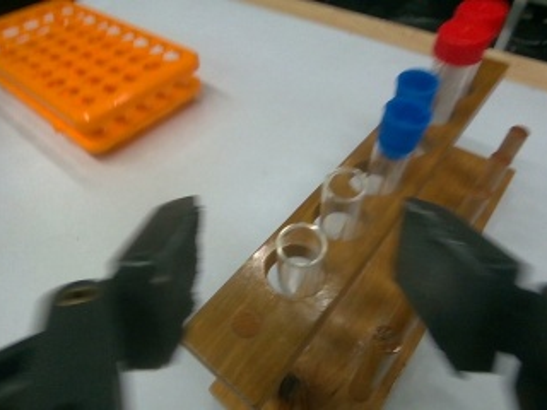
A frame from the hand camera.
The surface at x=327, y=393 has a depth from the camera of 173 mm.
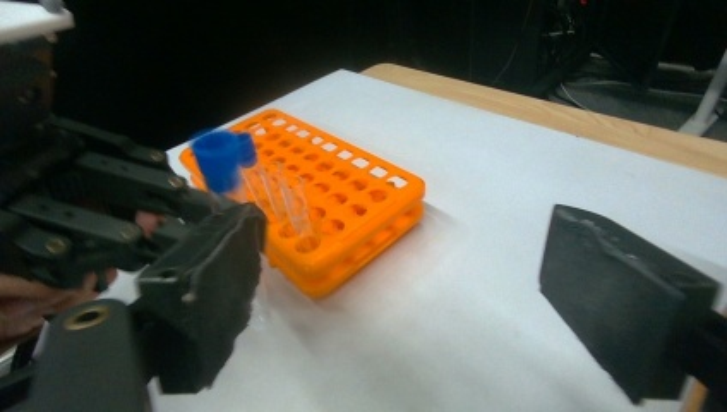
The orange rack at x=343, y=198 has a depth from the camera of 300 mm.
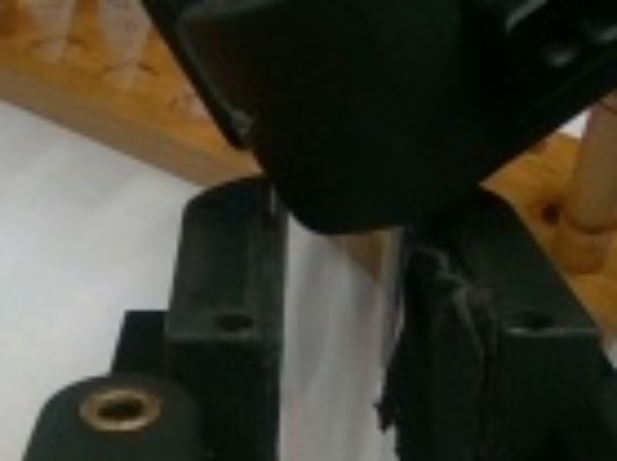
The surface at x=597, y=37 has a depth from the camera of 77 mm.
